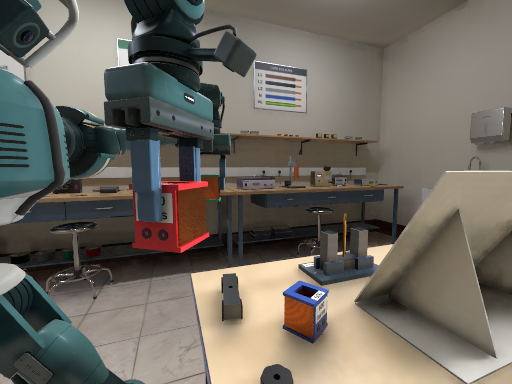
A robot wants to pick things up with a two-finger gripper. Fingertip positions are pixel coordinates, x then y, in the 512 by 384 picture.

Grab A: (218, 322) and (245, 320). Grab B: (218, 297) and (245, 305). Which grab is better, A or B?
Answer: B

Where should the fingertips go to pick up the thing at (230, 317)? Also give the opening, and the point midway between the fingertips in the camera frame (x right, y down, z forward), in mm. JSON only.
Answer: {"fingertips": [[218, 300], [243, 297]], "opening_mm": 51, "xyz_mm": [-50, 217, 474]}

